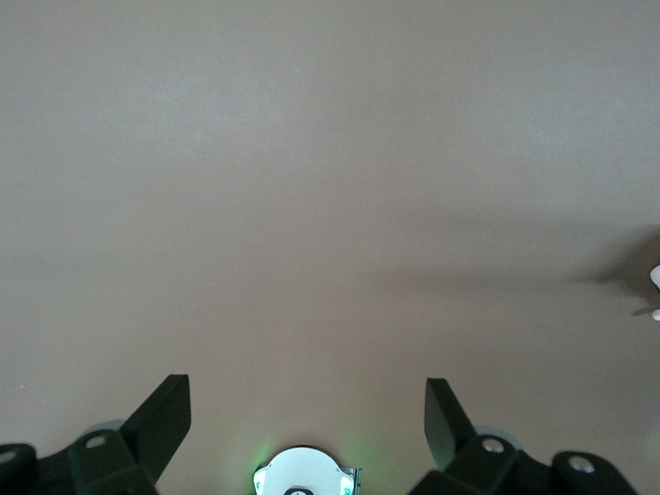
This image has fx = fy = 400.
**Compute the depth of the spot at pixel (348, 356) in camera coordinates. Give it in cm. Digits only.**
64.5

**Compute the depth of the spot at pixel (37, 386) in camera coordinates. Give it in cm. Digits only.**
68.6

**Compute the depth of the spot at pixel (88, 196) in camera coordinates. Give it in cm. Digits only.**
59.7

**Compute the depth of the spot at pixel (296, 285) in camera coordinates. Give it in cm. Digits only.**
61.8

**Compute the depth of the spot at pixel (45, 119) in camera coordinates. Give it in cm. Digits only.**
57.1

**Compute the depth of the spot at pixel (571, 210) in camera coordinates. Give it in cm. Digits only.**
57.0

